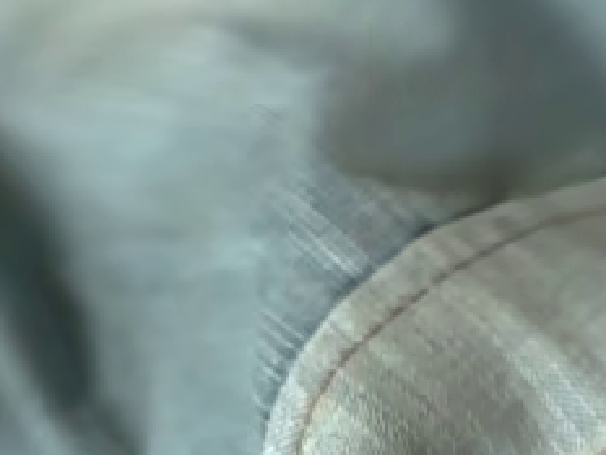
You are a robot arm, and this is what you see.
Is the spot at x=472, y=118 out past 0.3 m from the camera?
no
